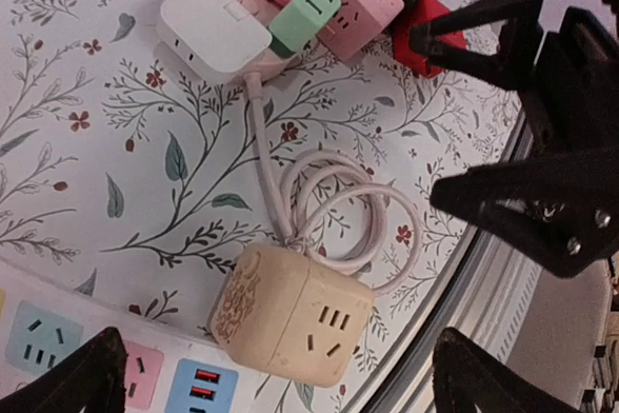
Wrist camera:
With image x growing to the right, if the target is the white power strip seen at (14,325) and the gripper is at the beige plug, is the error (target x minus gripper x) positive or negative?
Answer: Negative
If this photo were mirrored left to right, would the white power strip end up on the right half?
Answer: Yes
